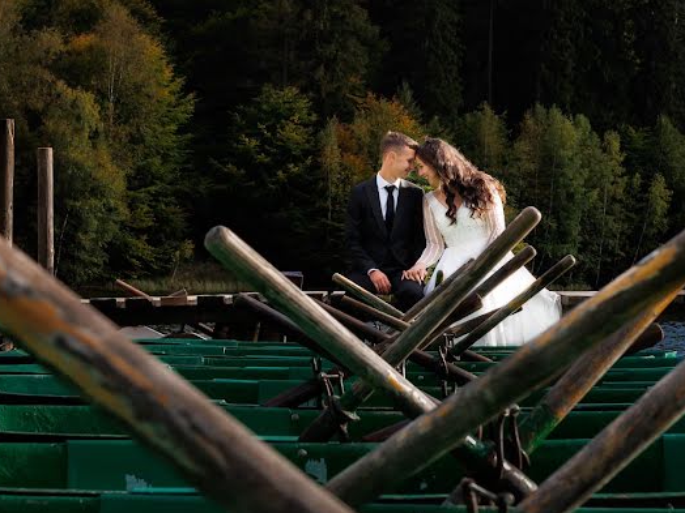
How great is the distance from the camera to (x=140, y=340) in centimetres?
1064

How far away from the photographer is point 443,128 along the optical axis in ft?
230

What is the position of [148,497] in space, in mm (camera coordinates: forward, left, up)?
(2919, 404, -503)

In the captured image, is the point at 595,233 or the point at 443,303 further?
the point at 595,233

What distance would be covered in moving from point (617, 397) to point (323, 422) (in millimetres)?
1976

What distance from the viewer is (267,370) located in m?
6.53

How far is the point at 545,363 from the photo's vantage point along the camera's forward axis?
199 cm

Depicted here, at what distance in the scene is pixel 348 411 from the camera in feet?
13.2

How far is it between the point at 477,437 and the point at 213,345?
5.97m

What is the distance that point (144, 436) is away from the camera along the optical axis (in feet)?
4.87

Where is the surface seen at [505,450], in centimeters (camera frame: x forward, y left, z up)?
(300, -35, -42)

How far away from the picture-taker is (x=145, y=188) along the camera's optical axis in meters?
60.7

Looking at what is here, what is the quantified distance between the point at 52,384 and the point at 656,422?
13.8ft

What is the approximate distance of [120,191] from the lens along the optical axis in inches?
2257

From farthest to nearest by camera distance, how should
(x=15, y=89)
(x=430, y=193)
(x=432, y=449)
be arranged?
(x=15, y=89), (x=430, y=193), (x=432, y=449)

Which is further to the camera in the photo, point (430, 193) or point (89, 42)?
point (89, 42)

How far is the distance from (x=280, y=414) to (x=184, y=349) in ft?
13.5

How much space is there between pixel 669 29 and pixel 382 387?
76978 millimetres

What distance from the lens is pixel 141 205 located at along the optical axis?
5972 cm

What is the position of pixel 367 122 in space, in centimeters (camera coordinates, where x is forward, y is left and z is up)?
(6437, -118, 622)

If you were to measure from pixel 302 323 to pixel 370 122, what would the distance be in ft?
201

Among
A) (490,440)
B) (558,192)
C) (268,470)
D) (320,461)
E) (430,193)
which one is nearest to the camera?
(268,470)

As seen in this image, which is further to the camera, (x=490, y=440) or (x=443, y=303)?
(x=443, y=303)
